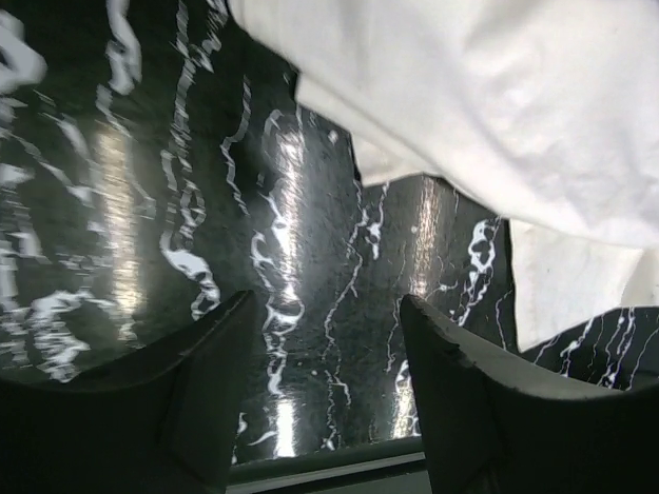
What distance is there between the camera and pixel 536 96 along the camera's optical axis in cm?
26.4

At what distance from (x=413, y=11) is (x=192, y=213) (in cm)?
17.5

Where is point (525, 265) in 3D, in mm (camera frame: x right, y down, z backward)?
(161, 16, -334)

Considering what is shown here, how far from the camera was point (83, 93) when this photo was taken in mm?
216

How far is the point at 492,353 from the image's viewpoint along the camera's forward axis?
0.300 ft

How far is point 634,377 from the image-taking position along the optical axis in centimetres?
42.7

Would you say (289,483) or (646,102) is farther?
(289,483)

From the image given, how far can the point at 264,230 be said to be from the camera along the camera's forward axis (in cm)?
26.7

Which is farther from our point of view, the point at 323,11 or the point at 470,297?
the point at 470,297

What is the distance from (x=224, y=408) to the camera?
10.6 centimetres

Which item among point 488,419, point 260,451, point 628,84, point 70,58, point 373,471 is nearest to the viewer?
point 488,419

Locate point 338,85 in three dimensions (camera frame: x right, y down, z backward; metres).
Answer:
(0.005, -0.090, -0.229)

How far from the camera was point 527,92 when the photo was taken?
0.858 feet

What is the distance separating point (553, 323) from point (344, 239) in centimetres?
22.0

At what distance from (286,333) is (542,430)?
0.253 m

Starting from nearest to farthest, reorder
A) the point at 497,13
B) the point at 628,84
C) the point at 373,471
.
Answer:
the point at 497,13 < the point at 628,84 < the point at 373,471

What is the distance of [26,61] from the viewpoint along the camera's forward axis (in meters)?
0.206

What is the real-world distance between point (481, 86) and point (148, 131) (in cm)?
20.0

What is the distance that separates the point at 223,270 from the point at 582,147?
0.260 metres

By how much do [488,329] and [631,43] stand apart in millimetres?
228

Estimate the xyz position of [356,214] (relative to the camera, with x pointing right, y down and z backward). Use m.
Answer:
(0.019, -0.022, -0.281)

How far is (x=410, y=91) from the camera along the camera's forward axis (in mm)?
234
